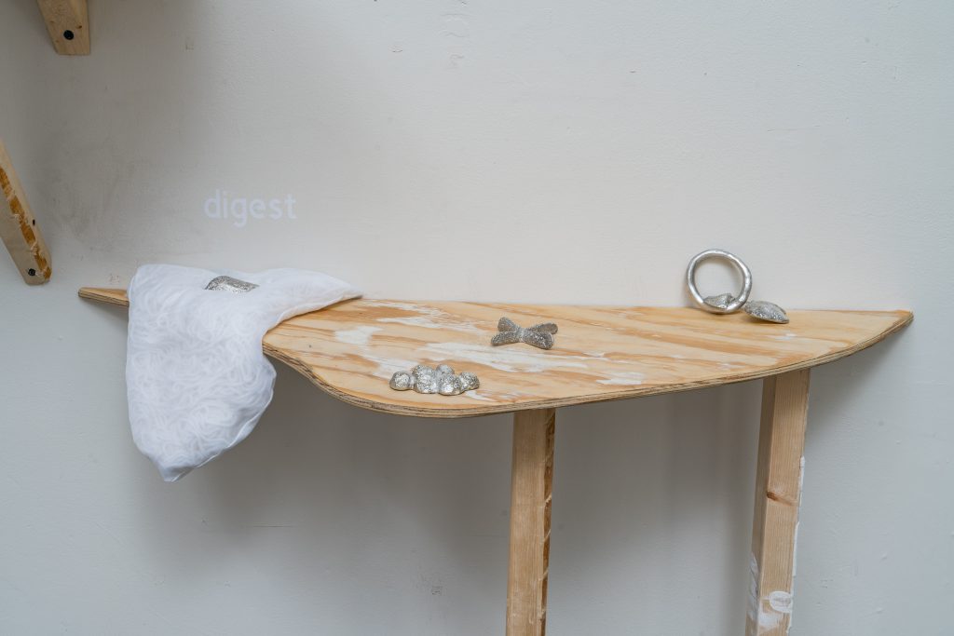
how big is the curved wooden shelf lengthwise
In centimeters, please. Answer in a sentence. The overall length of the curved wooden shelf works out to 96.7 centimetres.
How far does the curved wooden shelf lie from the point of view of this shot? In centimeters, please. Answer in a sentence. Relative to the camera, the curved wooden shelf sits at a depth of 110.8 centimetres.
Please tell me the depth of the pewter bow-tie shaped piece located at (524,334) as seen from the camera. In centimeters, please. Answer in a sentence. The z-distance from the camera to the pewter bow-tie shaped piece located at (524,334) is 121.1 centimetres.
